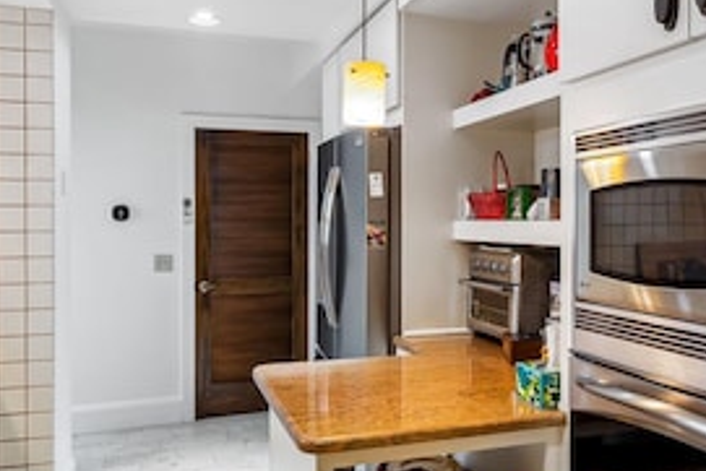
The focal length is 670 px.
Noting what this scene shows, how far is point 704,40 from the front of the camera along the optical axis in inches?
45.7

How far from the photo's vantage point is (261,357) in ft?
15.9

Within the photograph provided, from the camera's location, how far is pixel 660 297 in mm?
1263

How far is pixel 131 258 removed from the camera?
4.56m

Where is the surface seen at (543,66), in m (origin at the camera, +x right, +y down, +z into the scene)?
(0.58, -0.51, 1.99)

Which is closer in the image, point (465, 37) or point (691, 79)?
point (691, 79)

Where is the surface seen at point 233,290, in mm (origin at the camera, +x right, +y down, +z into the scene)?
(-820, 380, 4763)

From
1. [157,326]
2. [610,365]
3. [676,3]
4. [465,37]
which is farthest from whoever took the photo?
[157,326]

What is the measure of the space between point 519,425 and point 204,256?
347 cm

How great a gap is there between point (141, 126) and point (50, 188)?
5.19 feet

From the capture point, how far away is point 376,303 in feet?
8.69

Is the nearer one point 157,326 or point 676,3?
point 676,3

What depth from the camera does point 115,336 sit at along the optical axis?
15.0 ft

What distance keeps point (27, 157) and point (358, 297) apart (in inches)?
61.7

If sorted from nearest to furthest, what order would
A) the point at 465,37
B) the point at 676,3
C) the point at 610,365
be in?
the point at 676,3
the point at 610,365
the point at 465,37

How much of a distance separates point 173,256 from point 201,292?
314 mm

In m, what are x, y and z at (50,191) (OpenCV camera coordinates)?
(-1.32, -0.20, 3.04)

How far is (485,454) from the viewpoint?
1.99m

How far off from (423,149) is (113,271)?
275 cm

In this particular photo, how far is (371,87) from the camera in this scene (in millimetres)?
1864

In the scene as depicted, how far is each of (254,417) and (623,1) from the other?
4052 mm

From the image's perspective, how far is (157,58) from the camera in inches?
179

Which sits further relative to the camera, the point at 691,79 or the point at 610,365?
the point at 610,365
